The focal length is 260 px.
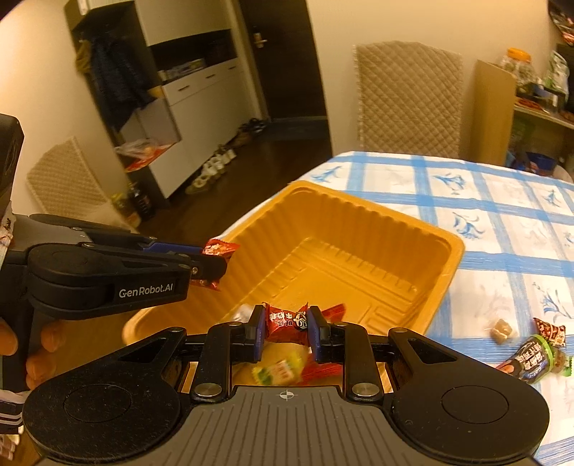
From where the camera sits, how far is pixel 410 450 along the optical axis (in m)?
0.04

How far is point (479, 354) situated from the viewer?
18.9 cm

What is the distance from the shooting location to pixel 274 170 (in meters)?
2.02

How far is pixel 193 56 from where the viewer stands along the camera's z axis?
1966 mm

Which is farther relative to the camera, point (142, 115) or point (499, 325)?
point (142, 115)

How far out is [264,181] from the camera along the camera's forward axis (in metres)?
1.93

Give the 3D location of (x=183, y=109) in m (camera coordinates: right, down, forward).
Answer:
(-0.821, -1.098, 1.813)

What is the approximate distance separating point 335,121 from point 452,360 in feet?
4.36

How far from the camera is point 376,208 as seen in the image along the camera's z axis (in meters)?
0.26

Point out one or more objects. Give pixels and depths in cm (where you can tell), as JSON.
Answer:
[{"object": "brown candy", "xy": [500, 332], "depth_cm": 18.8}, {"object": "green-topped packet", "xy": [535, 362]}, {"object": "orange plastic tray", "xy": [447, 267], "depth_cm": 19.5}, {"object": "red wrapped candy", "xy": [287, 321], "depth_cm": 13.5}]

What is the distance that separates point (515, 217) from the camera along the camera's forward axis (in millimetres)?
291

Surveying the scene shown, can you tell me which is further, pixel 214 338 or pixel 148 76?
pixel 148 76

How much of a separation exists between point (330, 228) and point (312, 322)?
0.21 metres

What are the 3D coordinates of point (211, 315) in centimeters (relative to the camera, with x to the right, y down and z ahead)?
(-8.1, 7.2, 27.3)

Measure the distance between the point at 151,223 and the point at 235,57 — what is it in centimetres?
194.2

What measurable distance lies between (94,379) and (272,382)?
182 millimetres

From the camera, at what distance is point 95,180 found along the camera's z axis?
1327 millimetres

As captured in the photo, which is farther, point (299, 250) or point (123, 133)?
point (123, 133)
